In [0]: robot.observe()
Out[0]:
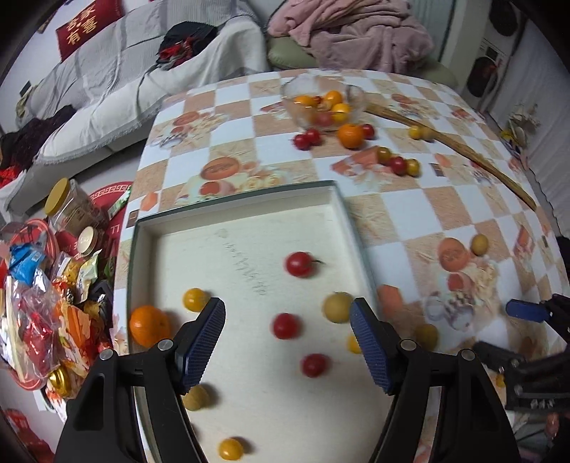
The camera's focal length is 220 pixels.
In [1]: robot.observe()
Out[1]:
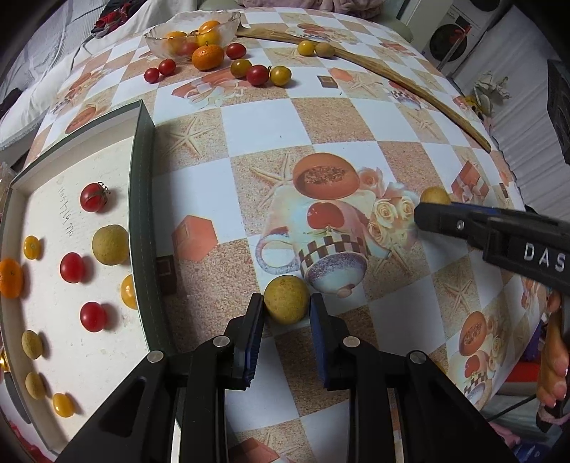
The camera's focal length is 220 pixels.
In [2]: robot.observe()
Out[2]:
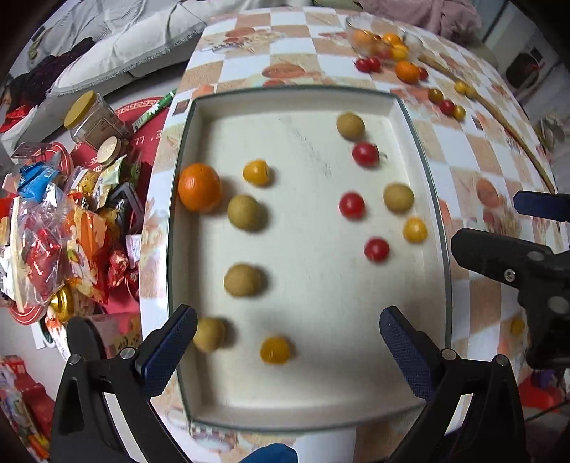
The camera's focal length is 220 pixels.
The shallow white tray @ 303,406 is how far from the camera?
approx. 0.148 meters
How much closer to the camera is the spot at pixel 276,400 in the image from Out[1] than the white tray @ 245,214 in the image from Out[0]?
0.107 meters
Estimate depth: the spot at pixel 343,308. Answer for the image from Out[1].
approx. 0.135 meters
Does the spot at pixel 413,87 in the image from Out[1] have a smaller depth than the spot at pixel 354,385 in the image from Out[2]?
no
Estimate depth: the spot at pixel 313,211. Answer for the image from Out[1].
approx. 0.149 meters
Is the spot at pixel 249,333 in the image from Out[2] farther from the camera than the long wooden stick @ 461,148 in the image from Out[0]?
no
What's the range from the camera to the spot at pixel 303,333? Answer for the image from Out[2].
approx. 0.160 meters
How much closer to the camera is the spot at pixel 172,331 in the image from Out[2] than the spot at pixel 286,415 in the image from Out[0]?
0.065 meters
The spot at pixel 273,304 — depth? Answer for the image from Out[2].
approx. 0.164 meters
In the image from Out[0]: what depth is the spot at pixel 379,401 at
approx. 0.142 meters
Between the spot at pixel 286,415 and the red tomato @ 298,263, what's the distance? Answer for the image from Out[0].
approx. 0.132 meters
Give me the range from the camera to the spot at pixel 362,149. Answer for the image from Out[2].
approx. 0.169 meters
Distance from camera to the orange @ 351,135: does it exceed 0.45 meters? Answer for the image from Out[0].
no
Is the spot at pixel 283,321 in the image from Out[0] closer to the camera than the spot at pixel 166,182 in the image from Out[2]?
yes
